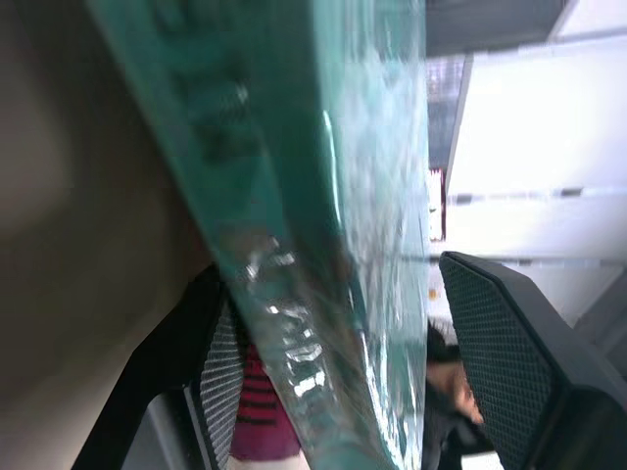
In this image, the depth of pixel (471, 295) is roughly 9 centimetres.
Pixel (470, 376) lies at roughly 9 centimetres from the camera.
The distance between the lens and pixel (208, 33) is 6 centimetres.
The depth of pixel (227, 343) is 8 centimetres.
The depth at pixel (520, 283) is 8 centimetres.
